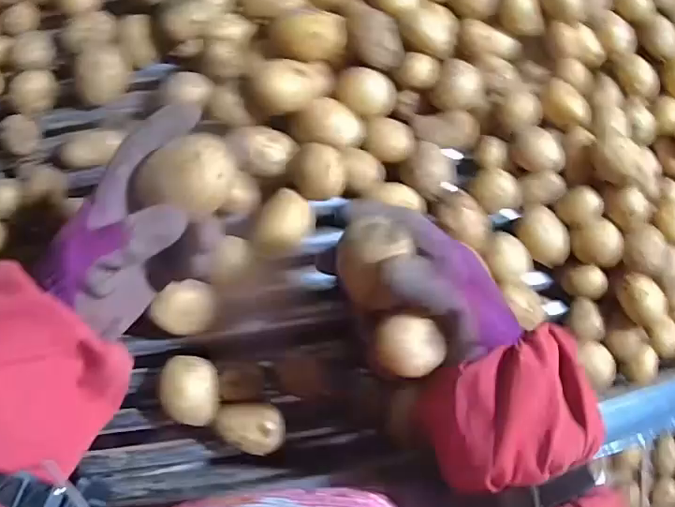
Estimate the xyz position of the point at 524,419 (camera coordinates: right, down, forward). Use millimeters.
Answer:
(112, 91, 314)

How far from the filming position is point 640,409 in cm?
50.3

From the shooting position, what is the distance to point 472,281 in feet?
1.129

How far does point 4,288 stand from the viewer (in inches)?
11.03

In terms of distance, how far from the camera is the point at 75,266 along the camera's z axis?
0.938 feet

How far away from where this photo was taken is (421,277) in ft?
1.053

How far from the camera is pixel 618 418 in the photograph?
1.622 feet

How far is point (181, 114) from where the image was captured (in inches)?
12.63

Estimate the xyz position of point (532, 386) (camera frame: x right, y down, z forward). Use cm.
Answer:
(11.6, 7.2, 31.6)

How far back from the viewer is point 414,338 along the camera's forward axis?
329mm

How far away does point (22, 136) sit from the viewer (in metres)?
0.425
